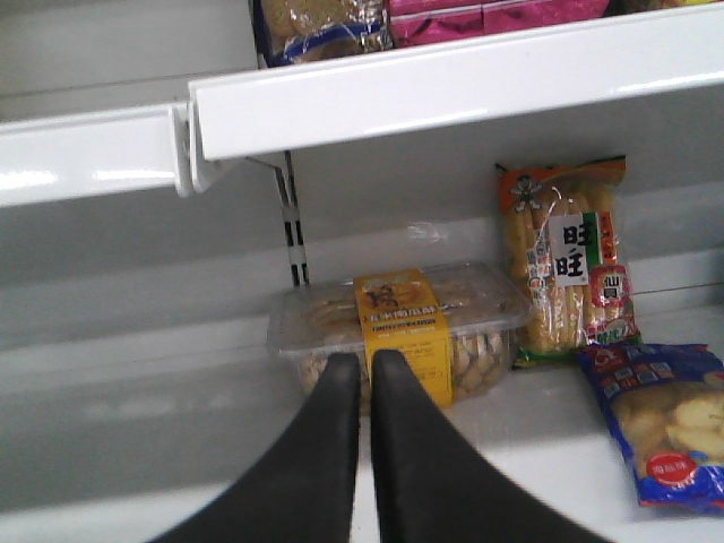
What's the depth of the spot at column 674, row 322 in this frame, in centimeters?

59.7 centimeters

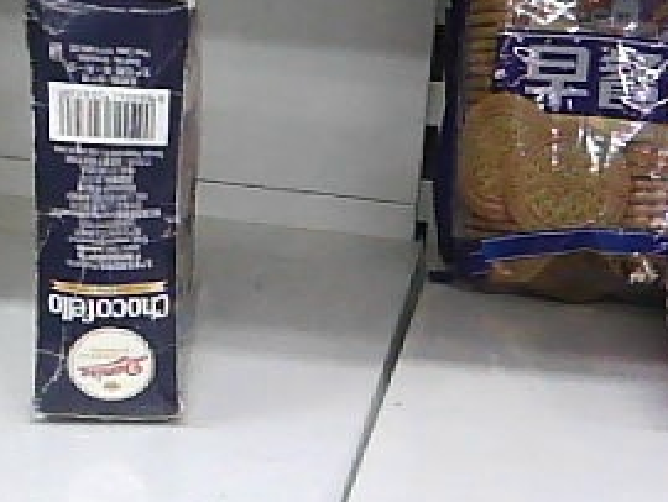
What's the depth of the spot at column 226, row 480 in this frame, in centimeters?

33.4 centimeters

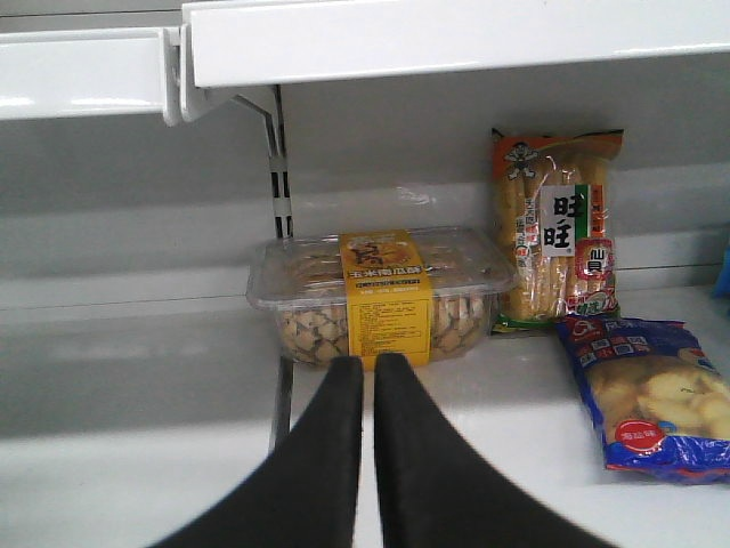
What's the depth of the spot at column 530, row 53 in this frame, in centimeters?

21.1 centimeters

